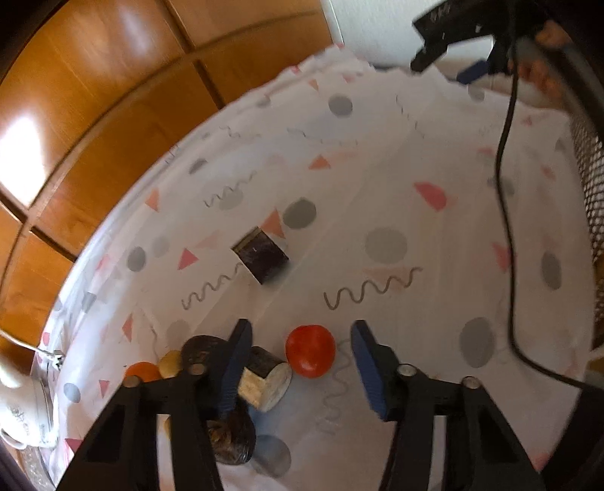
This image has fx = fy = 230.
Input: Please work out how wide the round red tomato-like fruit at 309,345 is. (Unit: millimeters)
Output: 28 millimeters
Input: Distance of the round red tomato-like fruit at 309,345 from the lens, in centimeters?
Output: 12.0 centimeters
